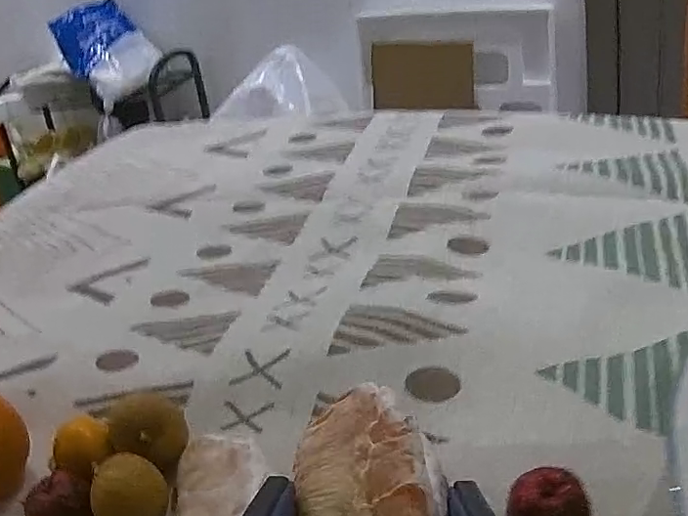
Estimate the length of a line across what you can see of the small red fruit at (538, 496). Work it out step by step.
Real span ≈ 2.1 cm
Opposite edges: (509, 495), (587, 499)
Span in pixels = √((587 - 509)² + (499 - 495)²) = 78 px
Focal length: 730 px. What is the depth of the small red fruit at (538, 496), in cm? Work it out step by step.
Distance = focal length · real span / span in pixels = 730 · 2.1 / 78 = 19.7 cm
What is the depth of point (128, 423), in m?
0.23
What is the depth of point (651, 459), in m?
0.21
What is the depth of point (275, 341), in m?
0.28
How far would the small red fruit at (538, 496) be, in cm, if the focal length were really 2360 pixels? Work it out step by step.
Distance = focal length · real span / span in pixels = 2360 · 2.1 / 78 = 63.5 cm
